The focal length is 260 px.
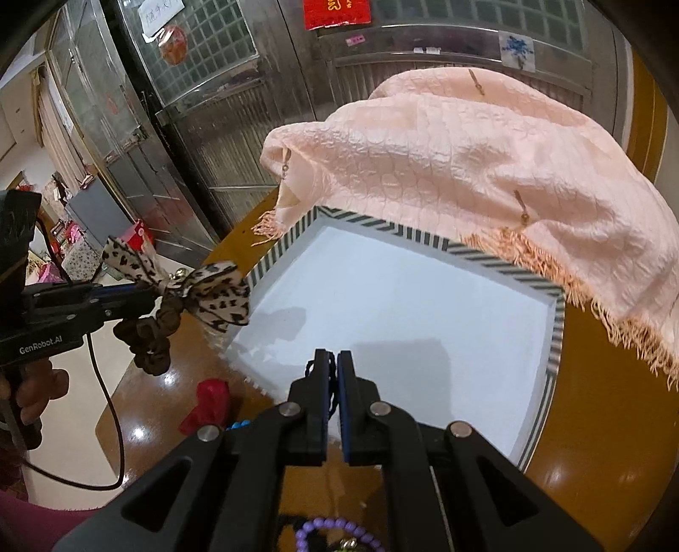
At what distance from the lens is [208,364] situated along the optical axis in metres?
0.281

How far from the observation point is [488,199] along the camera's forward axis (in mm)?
275

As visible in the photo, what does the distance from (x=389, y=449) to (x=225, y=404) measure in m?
0.204

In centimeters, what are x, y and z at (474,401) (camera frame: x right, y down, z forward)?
(13.0, 9.9, 19.0)

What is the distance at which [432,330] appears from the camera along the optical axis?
240 mm

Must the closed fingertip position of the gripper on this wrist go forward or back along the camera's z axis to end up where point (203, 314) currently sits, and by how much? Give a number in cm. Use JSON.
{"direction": "forward", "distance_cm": 4.5}

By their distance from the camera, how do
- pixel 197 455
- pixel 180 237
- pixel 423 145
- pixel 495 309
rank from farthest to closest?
1. pixel 180 237
2. pixel 423 145
3. pixel 495 309
4. pixel 197 455

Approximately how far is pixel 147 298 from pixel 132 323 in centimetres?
2.3

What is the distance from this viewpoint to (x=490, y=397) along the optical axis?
0.187 m

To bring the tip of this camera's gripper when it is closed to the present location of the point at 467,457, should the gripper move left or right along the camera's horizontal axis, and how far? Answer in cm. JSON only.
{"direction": "right", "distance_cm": 3.7}

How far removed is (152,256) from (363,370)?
211 mm

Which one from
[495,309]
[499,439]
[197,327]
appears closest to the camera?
[499,439]

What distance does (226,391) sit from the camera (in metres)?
0.223

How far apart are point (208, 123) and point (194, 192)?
1.540ft

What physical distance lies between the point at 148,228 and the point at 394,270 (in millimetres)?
2754

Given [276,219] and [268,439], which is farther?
[276,219]

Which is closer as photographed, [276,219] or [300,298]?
[300,298]

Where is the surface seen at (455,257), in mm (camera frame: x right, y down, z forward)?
(142, -37, 265)

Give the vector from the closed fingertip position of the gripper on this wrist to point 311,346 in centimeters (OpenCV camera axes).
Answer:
(-1.8, 2.1, 13.3)

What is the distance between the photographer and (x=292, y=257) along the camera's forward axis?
33.3cm

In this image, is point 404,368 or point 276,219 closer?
point 404,368

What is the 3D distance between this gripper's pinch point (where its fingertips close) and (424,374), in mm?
131

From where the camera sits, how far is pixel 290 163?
0.350 meters

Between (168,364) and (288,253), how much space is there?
20.5cm

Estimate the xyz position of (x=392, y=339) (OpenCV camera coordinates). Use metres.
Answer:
(0.063, 0.048, 0.246)

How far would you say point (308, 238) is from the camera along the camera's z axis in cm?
34.6

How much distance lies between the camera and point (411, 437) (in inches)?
2.46
